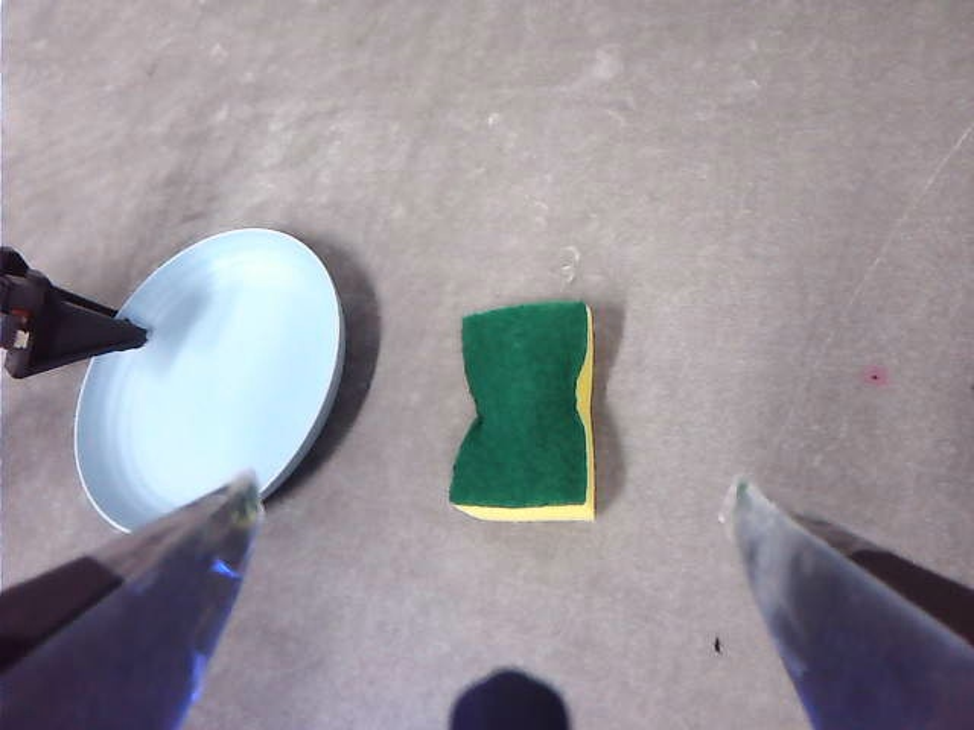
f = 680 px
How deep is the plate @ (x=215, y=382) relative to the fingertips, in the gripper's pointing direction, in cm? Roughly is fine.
~30 centimeters

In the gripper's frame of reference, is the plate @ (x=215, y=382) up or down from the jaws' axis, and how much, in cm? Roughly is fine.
10 centimeters down

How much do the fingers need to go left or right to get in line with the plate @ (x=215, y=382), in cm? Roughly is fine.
18 centimeters to the left

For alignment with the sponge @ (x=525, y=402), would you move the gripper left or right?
right

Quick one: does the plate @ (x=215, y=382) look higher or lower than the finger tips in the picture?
higher

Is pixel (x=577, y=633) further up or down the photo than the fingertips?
down

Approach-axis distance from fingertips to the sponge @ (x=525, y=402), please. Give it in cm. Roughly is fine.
~19 centimeters

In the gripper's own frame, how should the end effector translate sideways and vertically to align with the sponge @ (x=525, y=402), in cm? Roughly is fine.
1 centimeter to the right, 6 centimeters down

